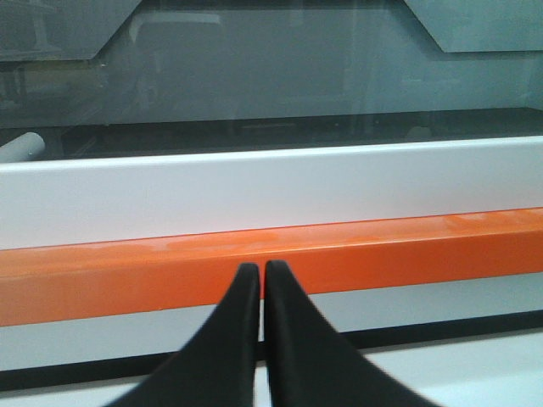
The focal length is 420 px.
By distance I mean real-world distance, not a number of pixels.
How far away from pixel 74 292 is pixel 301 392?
13.3 cm

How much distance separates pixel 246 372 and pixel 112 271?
11.4cm

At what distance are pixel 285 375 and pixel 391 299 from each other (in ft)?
0.535

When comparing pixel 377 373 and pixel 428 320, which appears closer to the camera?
pixel 377 373

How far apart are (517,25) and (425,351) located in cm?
99.1

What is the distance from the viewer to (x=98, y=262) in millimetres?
170

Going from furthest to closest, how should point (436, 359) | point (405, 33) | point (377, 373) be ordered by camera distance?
point (405, 33) > point (436, 359) > point (377, 373)

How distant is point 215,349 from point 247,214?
0.117 m

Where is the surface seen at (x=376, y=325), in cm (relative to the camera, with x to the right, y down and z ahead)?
(6.2, 7.3, 22.1)

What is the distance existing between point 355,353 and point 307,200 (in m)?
0.122

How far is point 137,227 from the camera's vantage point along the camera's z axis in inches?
7.26

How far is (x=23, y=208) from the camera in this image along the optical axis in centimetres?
17.3

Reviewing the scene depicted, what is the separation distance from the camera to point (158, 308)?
175 mm

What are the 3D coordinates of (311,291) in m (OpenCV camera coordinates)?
(0.024, 0.047, 0.185)

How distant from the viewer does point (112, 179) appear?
17.5 cm

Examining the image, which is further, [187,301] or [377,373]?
[187,301]

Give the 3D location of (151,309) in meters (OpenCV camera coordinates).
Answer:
(-0.044, 0.051, 0.175)

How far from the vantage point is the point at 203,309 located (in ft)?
0.647

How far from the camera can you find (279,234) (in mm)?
190

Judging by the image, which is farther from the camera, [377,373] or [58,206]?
[58,206]

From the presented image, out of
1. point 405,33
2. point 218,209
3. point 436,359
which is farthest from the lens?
point 405,33

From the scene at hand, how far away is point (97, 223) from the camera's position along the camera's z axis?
18.1 cm

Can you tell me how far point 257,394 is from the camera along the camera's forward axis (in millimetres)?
198
